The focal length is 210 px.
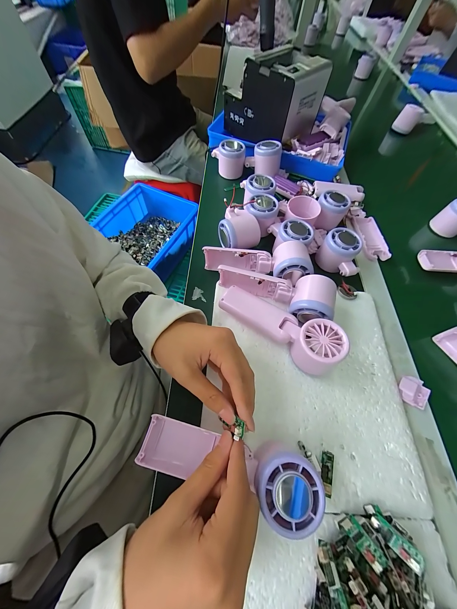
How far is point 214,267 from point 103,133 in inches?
73.04

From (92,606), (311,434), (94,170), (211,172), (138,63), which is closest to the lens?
(92,606)

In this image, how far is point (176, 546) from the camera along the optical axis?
0.140m

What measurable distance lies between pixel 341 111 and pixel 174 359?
681mm

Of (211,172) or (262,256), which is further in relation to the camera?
(211,172)

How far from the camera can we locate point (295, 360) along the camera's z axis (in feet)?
0.880

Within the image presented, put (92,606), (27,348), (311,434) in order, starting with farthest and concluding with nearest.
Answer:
(311,434) > (27,348) > (92,606)

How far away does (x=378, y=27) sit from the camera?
1.110m

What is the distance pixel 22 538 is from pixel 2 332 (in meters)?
0.221

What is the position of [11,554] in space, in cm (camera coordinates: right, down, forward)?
(-21.9, 25.3, 21.1)

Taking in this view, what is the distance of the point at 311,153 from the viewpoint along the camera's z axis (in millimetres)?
450

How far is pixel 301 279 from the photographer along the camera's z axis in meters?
0.290

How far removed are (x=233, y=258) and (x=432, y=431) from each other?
13.50 inches

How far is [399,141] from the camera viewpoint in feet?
2.116

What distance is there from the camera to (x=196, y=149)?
0.759 m

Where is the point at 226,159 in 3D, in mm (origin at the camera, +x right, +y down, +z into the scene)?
(-5, -298, 430)

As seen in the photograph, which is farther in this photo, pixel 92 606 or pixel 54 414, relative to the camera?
pixel 54 414

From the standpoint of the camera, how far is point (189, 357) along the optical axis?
0.209 meters

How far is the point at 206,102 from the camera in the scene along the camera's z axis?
863 mm

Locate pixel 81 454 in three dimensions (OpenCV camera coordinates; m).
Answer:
(-0.195, 0.199, 0.277)

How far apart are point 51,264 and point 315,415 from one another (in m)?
0.345

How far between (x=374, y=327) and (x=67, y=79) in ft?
6.592
